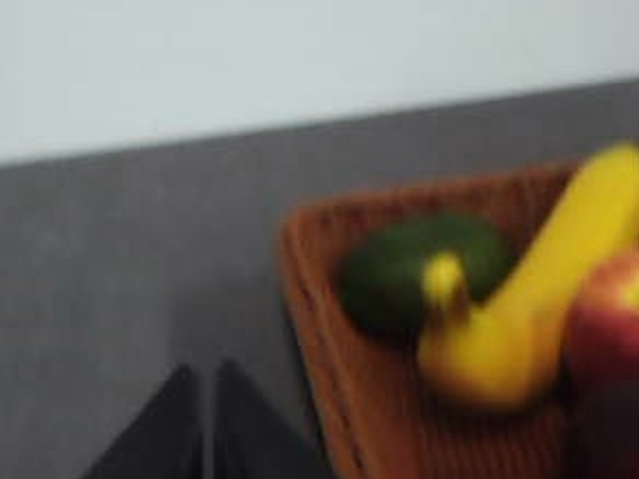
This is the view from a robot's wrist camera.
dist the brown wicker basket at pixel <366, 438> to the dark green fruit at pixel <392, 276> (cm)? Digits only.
12.4

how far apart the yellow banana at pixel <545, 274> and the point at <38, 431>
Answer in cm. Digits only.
23.6

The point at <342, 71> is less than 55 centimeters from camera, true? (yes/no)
no

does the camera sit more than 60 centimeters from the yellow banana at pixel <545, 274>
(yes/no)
no

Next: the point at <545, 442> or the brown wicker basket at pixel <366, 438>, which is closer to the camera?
brown wicker basket at pixel <366, 438>

